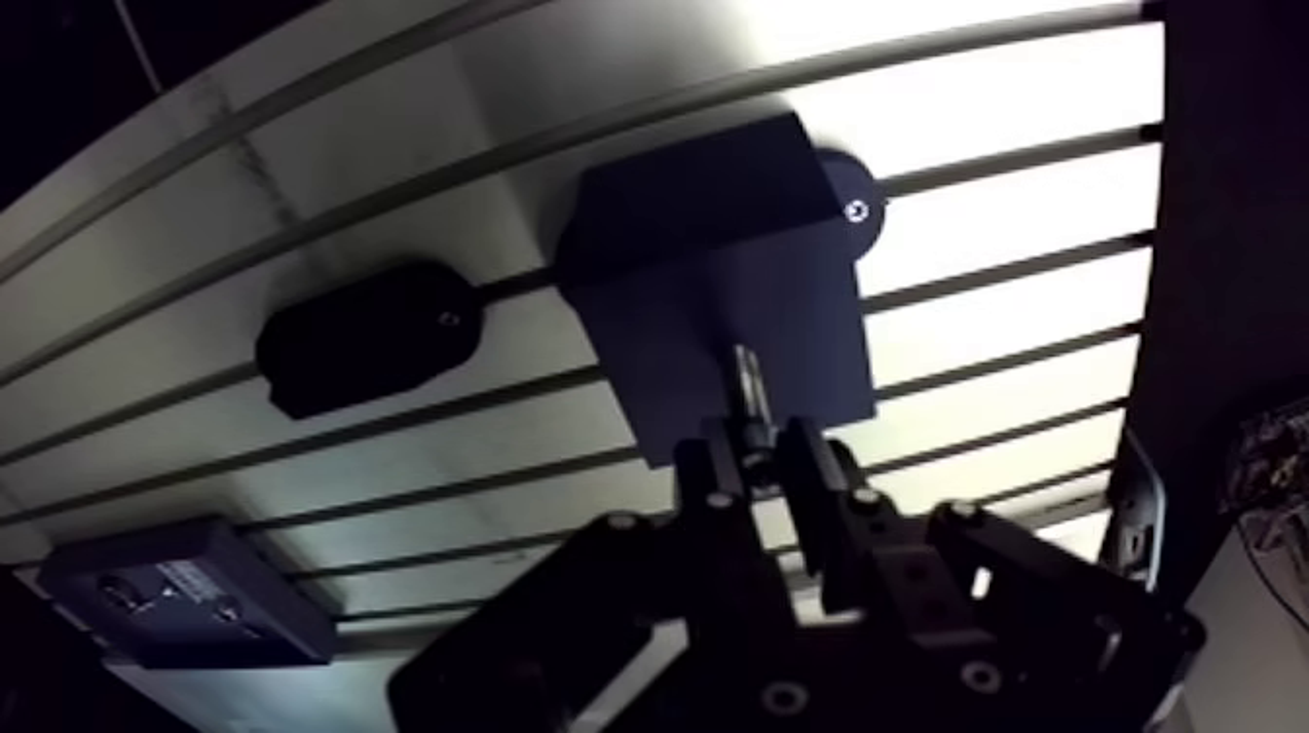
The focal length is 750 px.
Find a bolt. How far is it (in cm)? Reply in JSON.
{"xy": [747, 385], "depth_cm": 19.4}
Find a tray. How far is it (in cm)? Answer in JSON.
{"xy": [184, 589], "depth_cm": 42.7}
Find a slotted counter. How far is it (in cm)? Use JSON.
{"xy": [972, 119], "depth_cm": 22.8}
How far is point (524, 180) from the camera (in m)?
0.25
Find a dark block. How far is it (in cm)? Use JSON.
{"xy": [711, 254], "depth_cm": 18.7}
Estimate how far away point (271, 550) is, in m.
0.40
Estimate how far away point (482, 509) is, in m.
0.37
